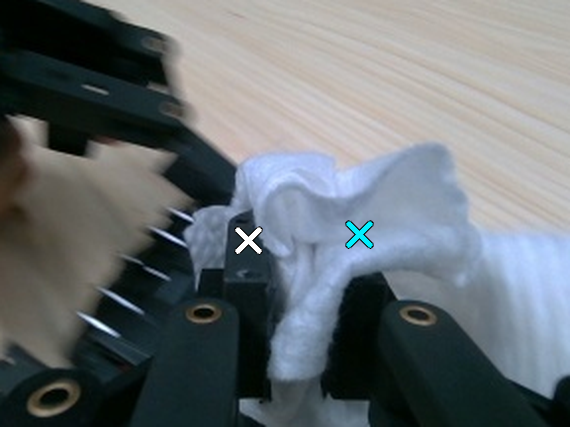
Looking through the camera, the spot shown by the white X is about eight centimetres away.
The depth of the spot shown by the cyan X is nine centimetres.
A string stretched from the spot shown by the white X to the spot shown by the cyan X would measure two centimetres.
